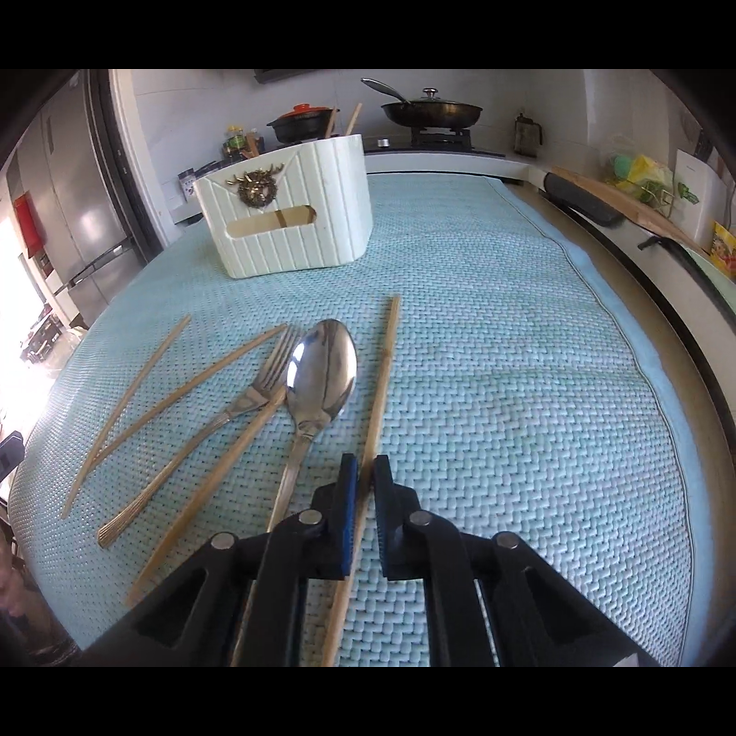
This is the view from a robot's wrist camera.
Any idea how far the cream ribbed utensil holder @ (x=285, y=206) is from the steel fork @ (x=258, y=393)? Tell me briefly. Around 165 mm.
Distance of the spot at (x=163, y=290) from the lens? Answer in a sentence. That's 316 mm.
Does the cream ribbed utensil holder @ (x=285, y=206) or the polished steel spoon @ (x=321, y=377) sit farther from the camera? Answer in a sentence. The cream ribbed utensil holder is further away.
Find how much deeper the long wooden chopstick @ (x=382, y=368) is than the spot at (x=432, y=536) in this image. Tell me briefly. 98 mm, approximately.
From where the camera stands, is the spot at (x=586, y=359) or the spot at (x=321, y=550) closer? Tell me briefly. Going with the spot at (x=321, y=550).
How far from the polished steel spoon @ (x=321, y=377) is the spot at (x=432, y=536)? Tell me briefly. Roughly 104 mm.
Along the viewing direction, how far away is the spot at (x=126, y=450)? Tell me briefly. Looks like 154 mm.
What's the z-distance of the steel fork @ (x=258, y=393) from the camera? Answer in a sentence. It's about 166 mm away.
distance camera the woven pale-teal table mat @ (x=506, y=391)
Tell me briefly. Maybe 146 mm.
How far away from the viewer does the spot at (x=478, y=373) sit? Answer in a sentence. It's roughly 159 mm from the lens.
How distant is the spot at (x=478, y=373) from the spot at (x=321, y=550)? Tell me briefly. Best guess: 132 mm.
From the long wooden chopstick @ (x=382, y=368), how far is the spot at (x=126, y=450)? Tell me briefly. Estimated: 199 mm.
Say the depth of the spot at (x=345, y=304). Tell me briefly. Maybe 211 mm.
